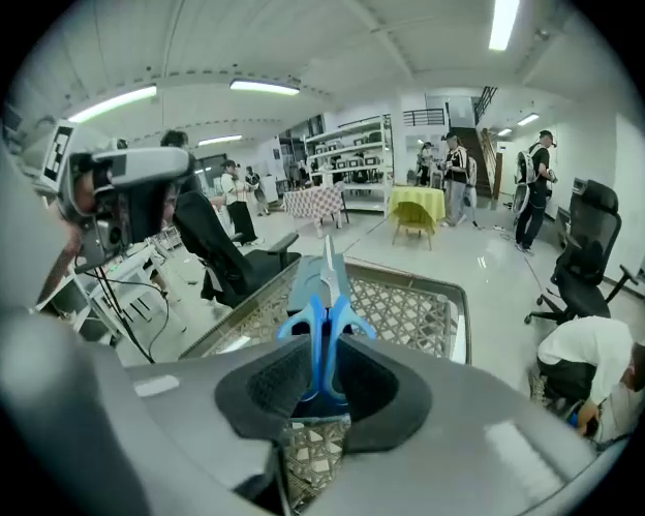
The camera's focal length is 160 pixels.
Input: From the camera, how far is the spot at column 435, row 324? A rough figure will do. Say it as you would aloud.
Output: Thirty-two centimetres.
Input: So how far away from us is the spot at column 401, row 157 in this picture? A rough figure will do. Say it as you would aloud.
Output: Two hundred sixty-two centimetres.
Input: What is the direct line distance between the spot at column 251, row 256 and the spot at column 376, row 141? A rough figure will do. Say it as you would aloud.
Output: Three hundred centimetres.
Input: Tell me the distance from the camera to the spot at column 363, row 240. A rough figure will do. Say it as you would aloud.
Output: Two hundred twenty-five centimetres.
Input: Please report the distance between the lens and the spot at column 376, row 141. A rough figure will do. Say it as you would aloud.
Output: Two hundred forty-six centimetres.
Input: What's the distance to the spot at column 355, row 228 from the camera position? A rough figure will do. Say it as you would aloud.
Output: Two hundred seventy-two centimetres.
Input: Based on this photo, what's the distance between the spot at column 363, row 240 and the spot at column 355, row 228? A rough figure will do. Say it as you would aloud.
Output: Fifty-five centimetres.
